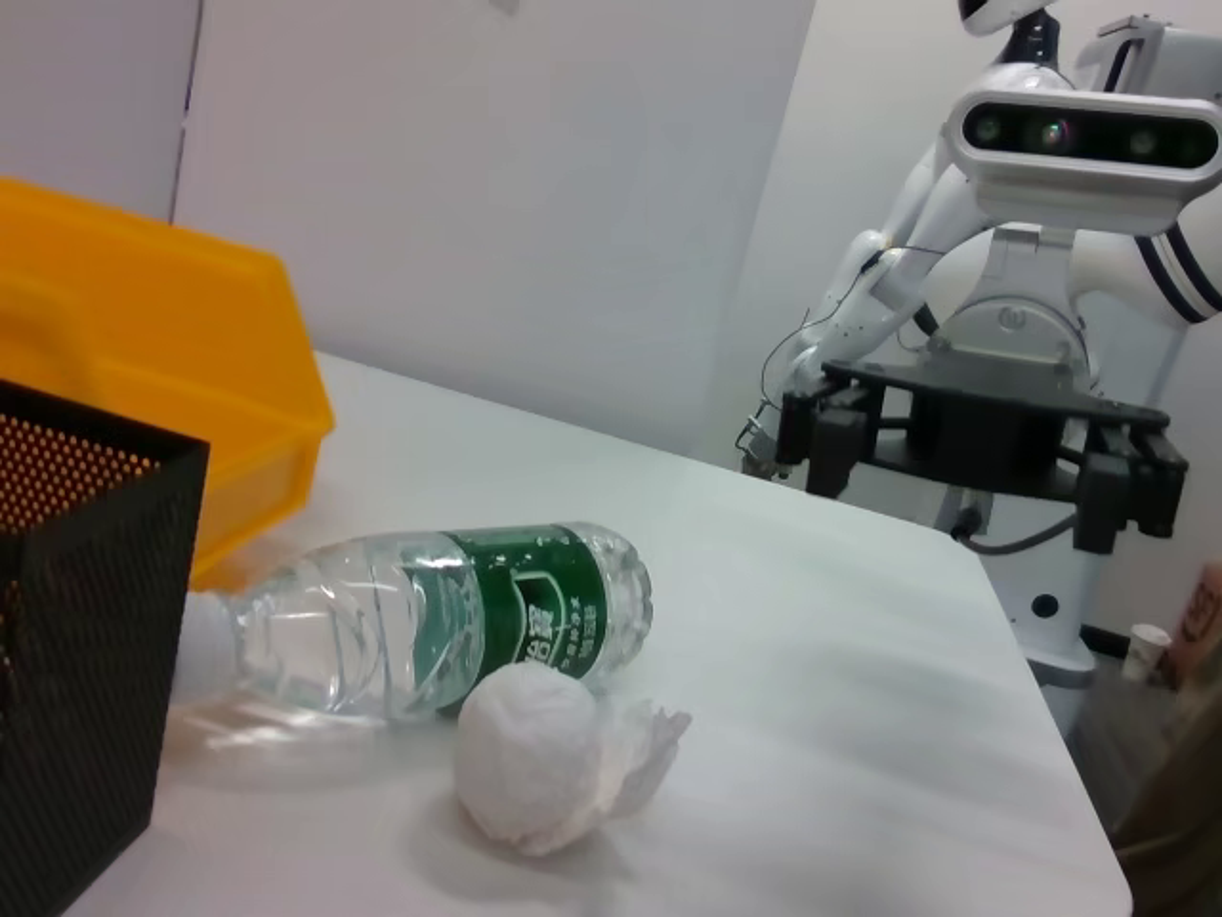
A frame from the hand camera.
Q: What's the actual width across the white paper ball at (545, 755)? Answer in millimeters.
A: 62 millimeters
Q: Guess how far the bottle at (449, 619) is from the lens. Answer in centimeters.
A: 38 centimeters
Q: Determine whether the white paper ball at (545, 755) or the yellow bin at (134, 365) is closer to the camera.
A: The white paper ball
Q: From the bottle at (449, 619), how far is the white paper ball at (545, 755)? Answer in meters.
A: 0.07 meters
